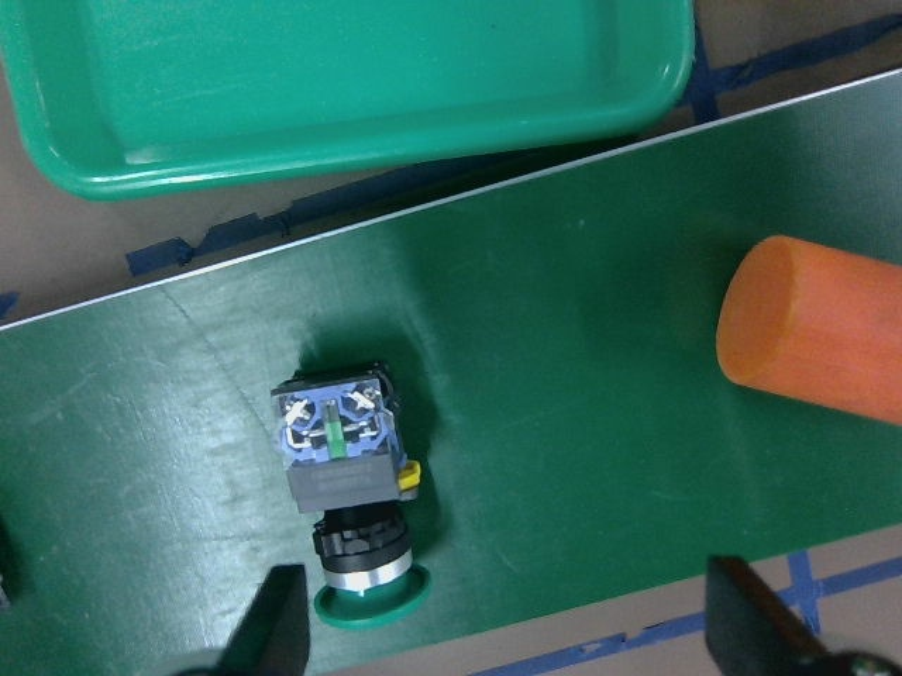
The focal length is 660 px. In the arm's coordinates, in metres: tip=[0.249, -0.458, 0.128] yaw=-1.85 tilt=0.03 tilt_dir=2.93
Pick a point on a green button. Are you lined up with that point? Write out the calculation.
Green button: at (346, 486)
Where the gripper would land: (488, 480)
Error right in the image ≈ -0.045 m
Error up in the image ≈ 0.007 m
Image right, in the arm's axes = (cos(yaw), sin(yaw)) = (cos(-1.85), sin(-1.85)) = (-0.276, -0.961)
Image up, in the arm's axes = (-sin(yaw), cos(yaw)) = (0.961, -0.276)
Move = error right * image right + error up * image up = -0.045 * (-0.276, -0.961) + 0.007 * (0.961, -0.276) = (0.019, 0.041) m
Target = tip + move = (0.249, -0.458) + (0.019, 0.041) = (0.268, -0.417) m
Distance to move = sqrt(0.019^2 + 0.041^2) = 0.045 m
Lined up (within 0.02 m)? 0.045 >= 0.02, so no
